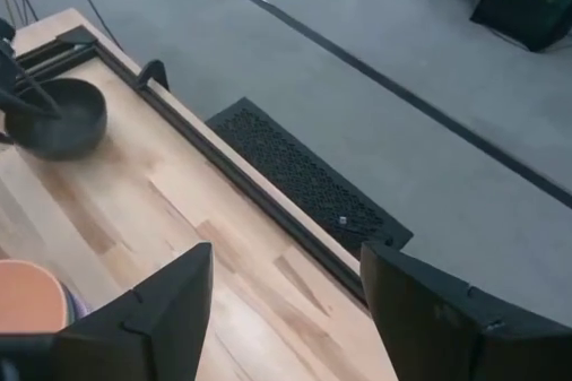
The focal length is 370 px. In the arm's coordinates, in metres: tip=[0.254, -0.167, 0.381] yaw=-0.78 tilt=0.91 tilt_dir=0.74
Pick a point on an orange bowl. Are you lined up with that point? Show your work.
Orange bowl: pixel (3, 296)
Spot straight below the gripper: (239, 377)
Gap right in the image ≈ -0.243 m
Gap up in the image ≈ 0.059 m
Image right, in the arm's axes = (cos(yaw), sin(yaw)) = (cos(-0.78), sin(-0.78)) = (0.711, -0.703)
Image up, in the arm's axes = (-sin(yaw), cos(yaw)) = (0.703, 0.711)
Move = gap right × image right + gap up × image up = -0.243 × (0.711, -0.703) + 0.059 × (0.703, 0.711) = (-0.131, 0.213) m
New position = tip + move = (0.254, -0.167) + (-0.131, 0.213) = (0.123, 0.046) m
Distance to move = √((-0.131)² + 0.213²) = 0.250 m
Lined up (within 0.02 m)? 0.250 ≥ 0.02, so no
